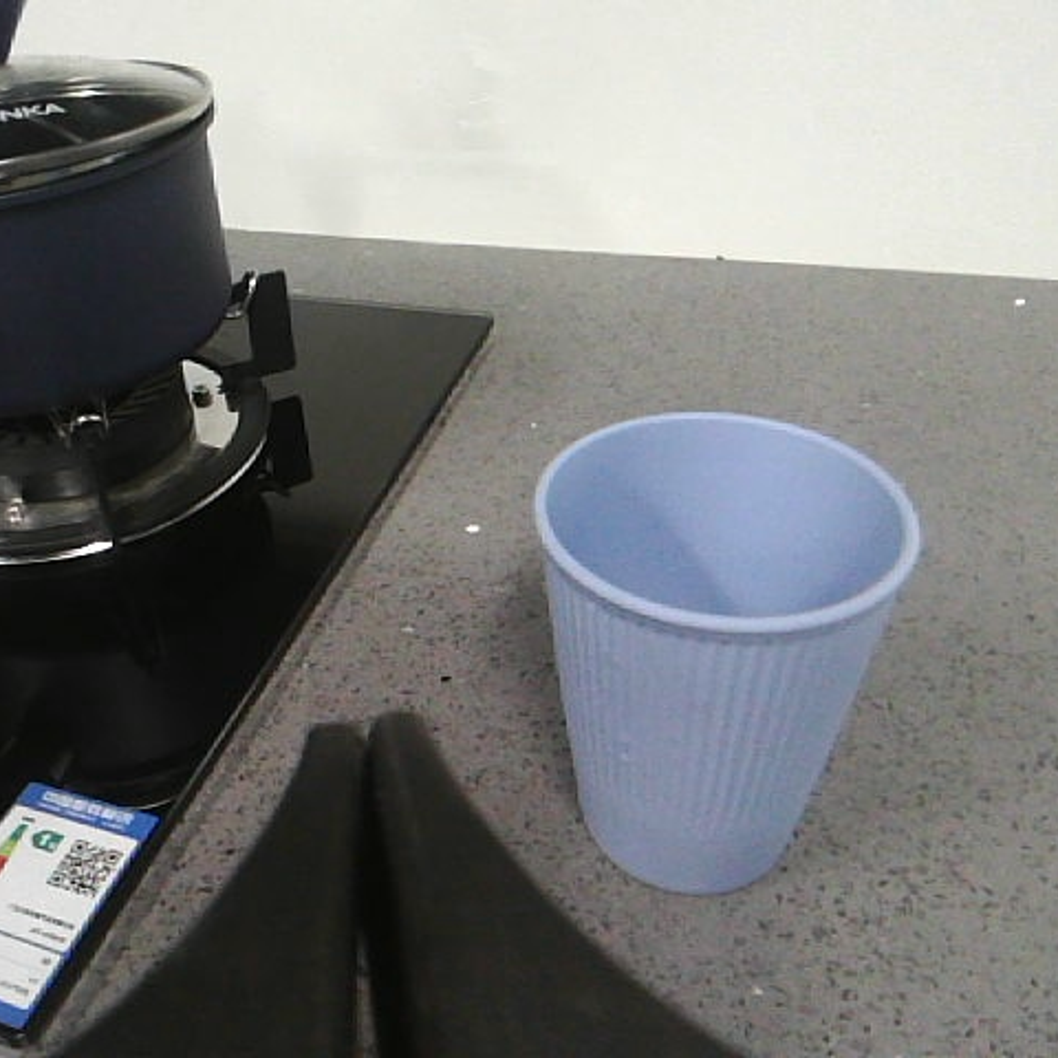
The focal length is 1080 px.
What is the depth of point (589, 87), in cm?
58.5
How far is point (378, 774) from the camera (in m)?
0.10
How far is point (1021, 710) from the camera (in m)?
0.33
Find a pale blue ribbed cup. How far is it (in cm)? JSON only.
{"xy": [732, 552], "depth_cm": 29.0}
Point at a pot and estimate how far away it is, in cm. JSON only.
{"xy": [3, 230], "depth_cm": 35.4}
